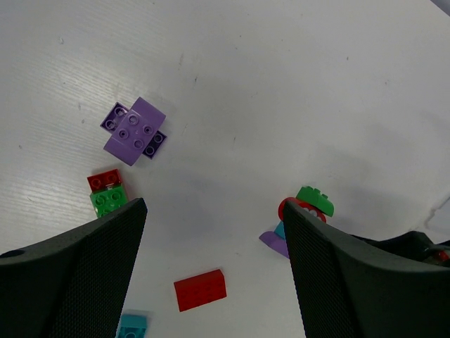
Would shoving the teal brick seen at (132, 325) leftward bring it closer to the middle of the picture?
no
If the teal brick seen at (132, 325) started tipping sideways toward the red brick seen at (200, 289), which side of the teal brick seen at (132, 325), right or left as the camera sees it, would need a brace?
right
